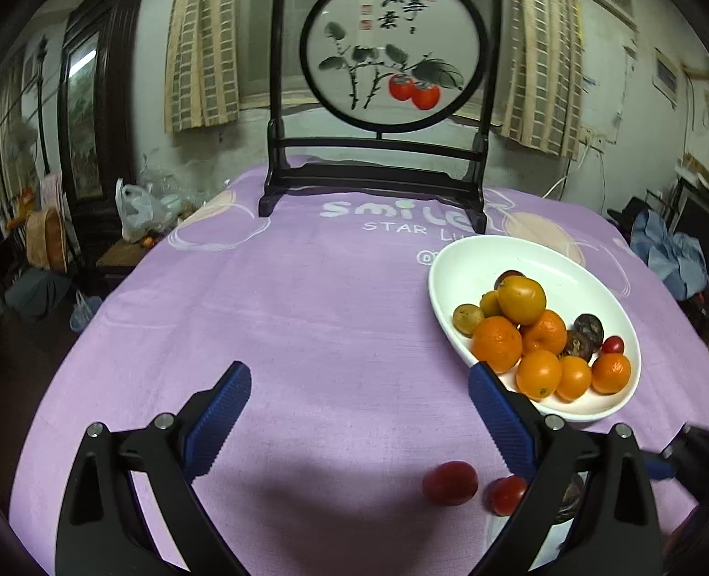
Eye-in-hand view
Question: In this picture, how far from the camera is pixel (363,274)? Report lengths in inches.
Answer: 11.7 in

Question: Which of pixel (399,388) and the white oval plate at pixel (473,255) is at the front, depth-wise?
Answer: pixel (399,388)

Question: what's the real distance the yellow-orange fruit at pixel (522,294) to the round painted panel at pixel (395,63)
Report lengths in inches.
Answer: 14.3 in

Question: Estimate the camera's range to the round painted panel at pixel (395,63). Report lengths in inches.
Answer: 12.2 in

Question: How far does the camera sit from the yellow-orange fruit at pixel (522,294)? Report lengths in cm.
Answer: 18.1 cm

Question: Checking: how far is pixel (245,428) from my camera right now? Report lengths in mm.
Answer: 163 mm

